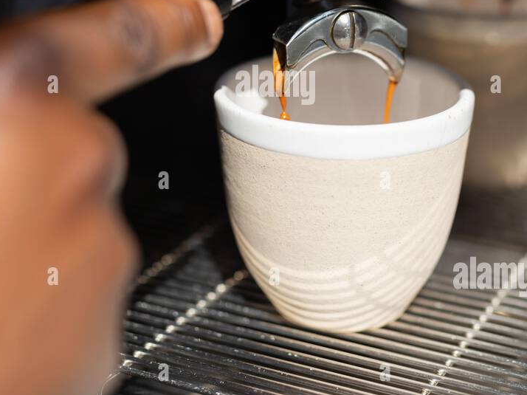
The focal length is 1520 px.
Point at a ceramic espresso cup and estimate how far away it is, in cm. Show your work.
Pixel: (343, 184)
Edges: (324, 328), (359, 57)
Size in the image = sqrt((359 - 324)^2 + (328 - 57)^2) = 273 px
Real size: about 8.2 cm
Distance from the camera = focal length * real size / size in the image = 1520 * 8.2 / 273 = 45.7 cm
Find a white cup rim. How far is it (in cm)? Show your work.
Pixel: (345, 134)
Edges: (218, 123), (468, 129)
Size in the image = sqrt((468 - 218)^2 + (129 - 123)^2) = 250 px
Real size: about 7.2 cm
Distance from the camera = focal length * real size / size in the image = 1520 * 7.2 / 250 = 43.8 cm
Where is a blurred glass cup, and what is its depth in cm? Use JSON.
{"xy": [501, 60], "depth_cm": 52.9}
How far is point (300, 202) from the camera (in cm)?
44.8
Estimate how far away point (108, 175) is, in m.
0.34
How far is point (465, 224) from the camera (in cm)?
55.1
